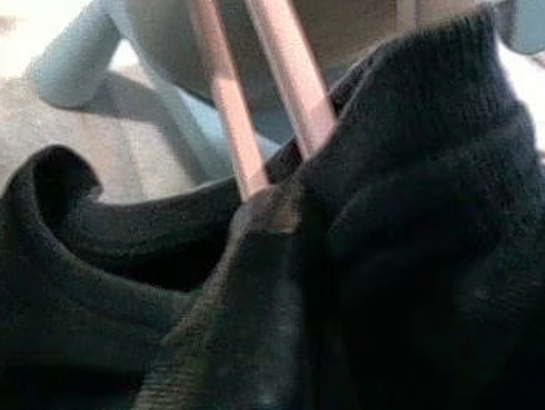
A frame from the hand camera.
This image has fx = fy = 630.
How far away from the viewer does pixel (x=368, y=342) sit in centimetres? Leave out the unit.
7
70 cm — is pixel (x=188, y=168) closer than that to the camera? Reply YES or NO.
NO
Quick one: depth of pixel (x=488, y=322) in centimetres? Leave out the unit.
6
